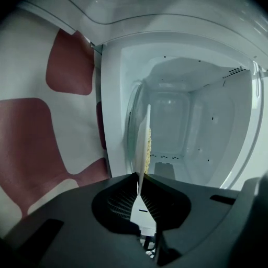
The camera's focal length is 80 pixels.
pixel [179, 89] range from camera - 23.4 cm
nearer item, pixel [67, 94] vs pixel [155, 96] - pixel [67, 94]
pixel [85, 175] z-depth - 9.2 cm
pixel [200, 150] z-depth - 21.4 cm
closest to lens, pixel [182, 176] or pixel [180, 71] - pixel [180, 71]
